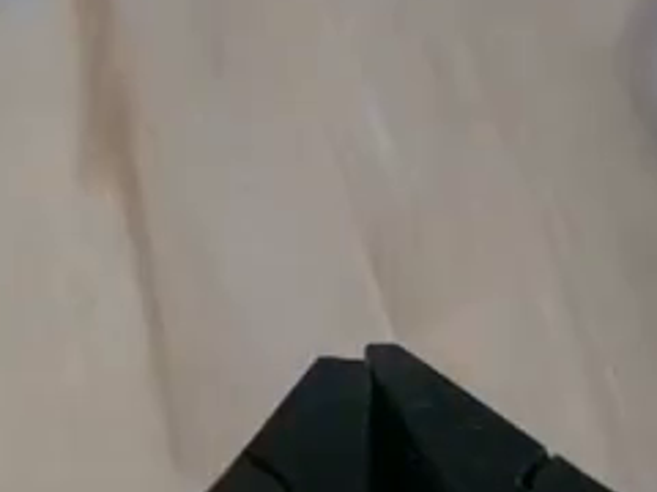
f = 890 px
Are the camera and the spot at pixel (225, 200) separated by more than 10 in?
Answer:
No.
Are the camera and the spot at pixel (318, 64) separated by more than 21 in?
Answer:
No.
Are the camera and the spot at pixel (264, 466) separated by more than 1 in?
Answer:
Yes.
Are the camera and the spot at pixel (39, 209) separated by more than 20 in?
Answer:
No.
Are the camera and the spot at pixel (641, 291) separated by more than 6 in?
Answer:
Yes.
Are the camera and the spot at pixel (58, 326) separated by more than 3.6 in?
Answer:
Yes.
